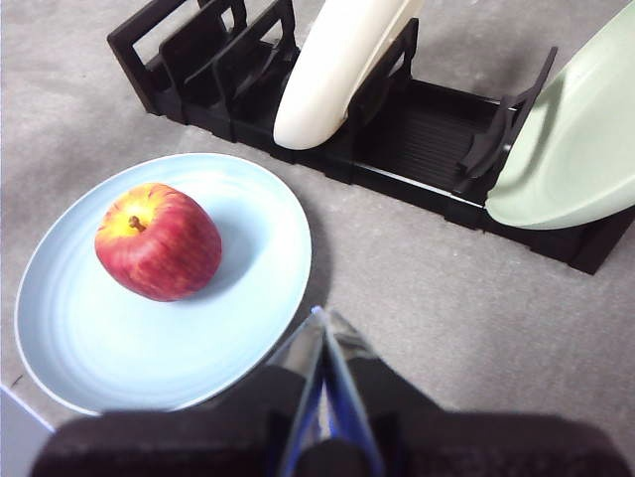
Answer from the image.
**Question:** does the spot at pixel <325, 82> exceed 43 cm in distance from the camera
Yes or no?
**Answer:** No

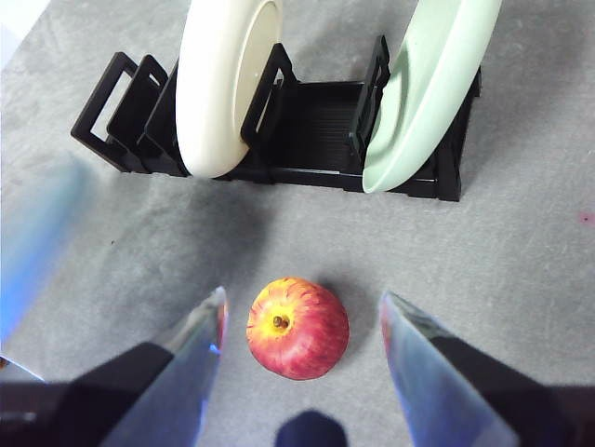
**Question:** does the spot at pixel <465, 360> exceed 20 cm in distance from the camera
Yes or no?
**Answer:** No

